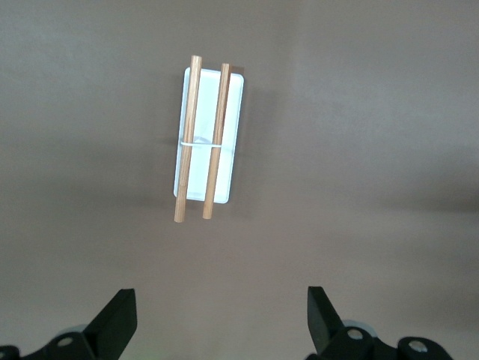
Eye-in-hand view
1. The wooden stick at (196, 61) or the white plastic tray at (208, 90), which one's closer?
Closer: the wooden stick
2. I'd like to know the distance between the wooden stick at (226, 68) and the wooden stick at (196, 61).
I'd say 5.0cm.
